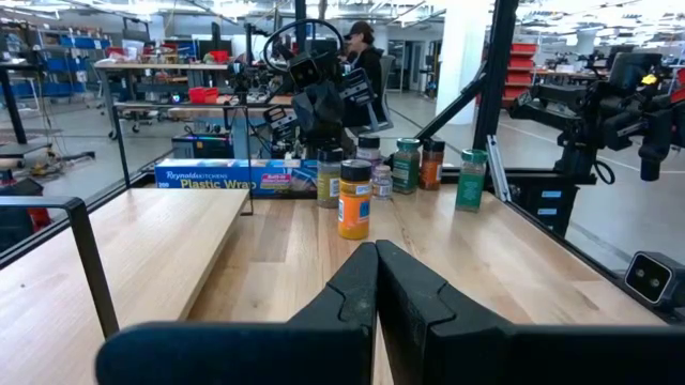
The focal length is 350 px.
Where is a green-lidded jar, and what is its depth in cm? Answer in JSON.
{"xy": [474, 156], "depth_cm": 60.5}
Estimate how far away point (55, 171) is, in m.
2.863
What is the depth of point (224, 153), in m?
2.145
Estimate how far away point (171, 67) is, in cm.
320.4
